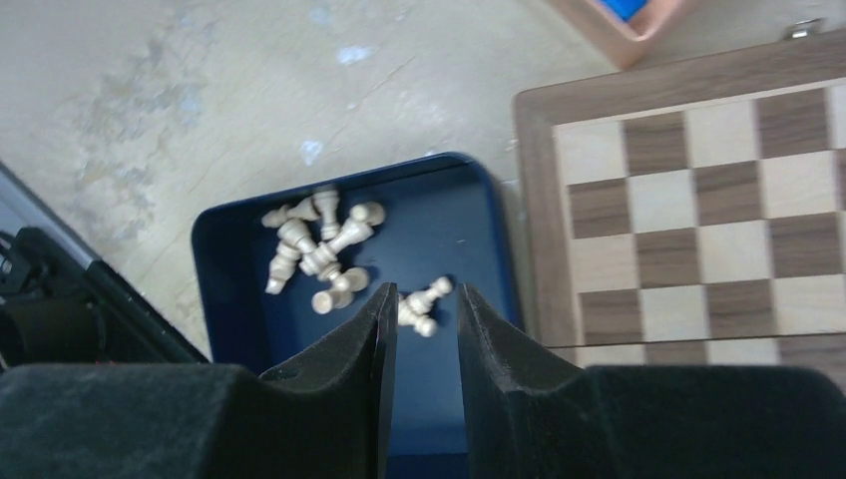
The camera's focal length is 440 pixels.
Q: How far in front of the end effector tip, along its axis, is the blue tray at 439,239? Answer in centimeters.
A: Around 9.5 centimeters to go.
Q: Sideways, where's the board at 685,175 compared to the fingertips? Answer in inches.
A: Roughly 5.2 inches to the right.
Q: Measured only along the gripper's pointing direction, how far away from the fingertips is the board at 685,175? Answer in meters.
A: 0.083 meters or so.
